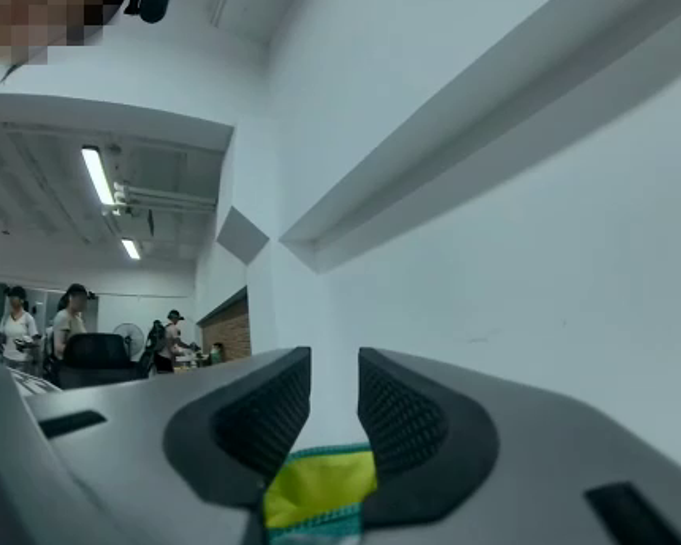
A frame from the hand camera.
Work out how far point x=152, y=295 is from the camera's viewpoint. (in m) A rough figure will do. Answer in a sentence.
In this image, the depth of point x=152, y=295 is roughly 4.99 m.
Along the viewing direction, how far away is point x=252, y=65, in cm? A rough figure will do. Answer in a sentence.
Point x=252, y=65 sits 120 cm from the camera.
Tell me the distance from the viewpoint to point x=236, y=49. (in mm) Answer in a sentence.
Along the camera's viewing axis, point x=236, y=49 is 1141 mm out.
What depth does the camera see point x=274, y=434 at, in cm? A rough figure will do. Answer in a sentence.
The depth of point x=274, y=434 is 9 cm.
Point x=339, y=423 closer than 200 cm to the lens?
yep
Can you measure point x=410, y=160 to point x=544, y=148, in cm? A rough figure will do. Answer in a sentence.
Taking depth into account, point x=410, y=160 and point x=544, y=148 are 31 cm apart.
